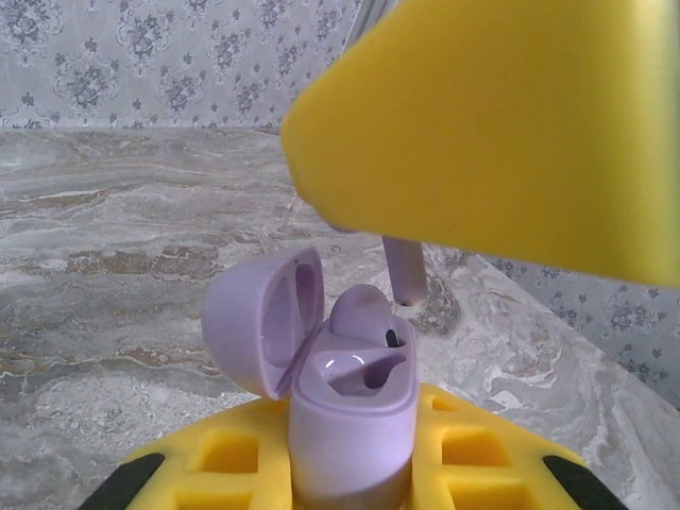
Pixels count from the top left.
From where the picture was taken, point [408, 262] is about 0.075 metres away.
Measured from the camera, point [593, 394] is 0.461 metres away.
For point [281, 428] versus point [475, 333], closer to the camera is point [281, 428].
The estimated depth of point [0, 366] from the camera is 0.241 metres.
Relative to the camera, point [614, 423] sits at a depth of 0.434 metres.
Point [659, 391] sits 0.584 metres from the camera.
